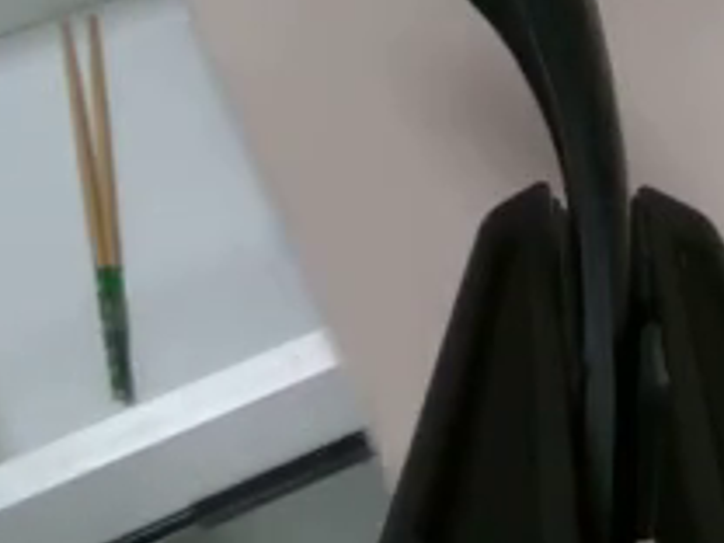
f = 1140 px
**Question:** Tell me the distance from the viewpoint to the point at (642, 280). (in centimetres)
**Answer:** 11.3

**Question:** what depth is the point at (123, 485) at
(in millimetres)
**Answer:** 500

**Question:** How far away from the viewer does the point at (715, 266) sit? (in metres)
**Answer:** 0.114

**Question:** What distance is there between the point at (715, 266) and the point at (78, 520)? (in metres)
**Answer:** 0.453

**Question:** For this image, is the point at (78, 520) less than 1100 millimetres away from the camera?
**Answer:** yes

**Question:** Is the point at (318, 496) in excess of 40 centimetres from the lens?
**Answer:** yes

